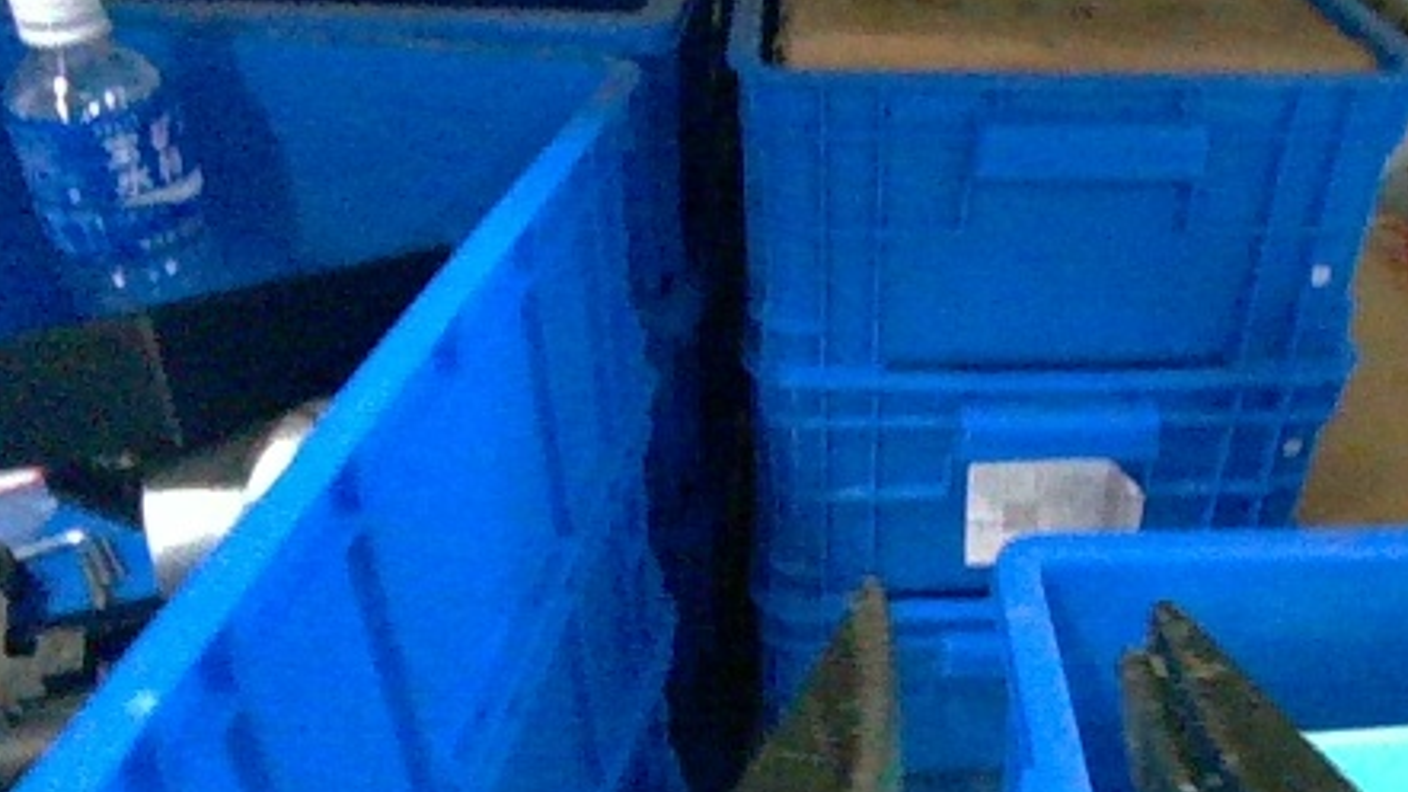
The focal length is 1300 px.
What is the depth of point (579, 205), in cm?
50.2
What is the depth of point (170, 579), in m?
0.46
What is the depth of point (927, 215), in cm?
60.3
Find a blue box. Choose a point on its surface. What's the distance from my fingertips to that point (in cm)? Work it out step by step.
Where the fingertips would meet: at (1004, 662), depth ≈ 10.0 cm
Blue box: at (962, 215), depth ≈ 60.3 cm
Ahead = object depth - fingertip depth = 60.3 - 10.0 = 50.3 cm
Right of the fingertips ≈ 2.4 cm
Down from the fingertips ≈ -9.5 cm
Straight-line distance = sqrt(ahead^2 + right^2 + down^2) = sqrt(50.3^2 + 2.4^2 + (-9.5)^2) = 51.2 cm
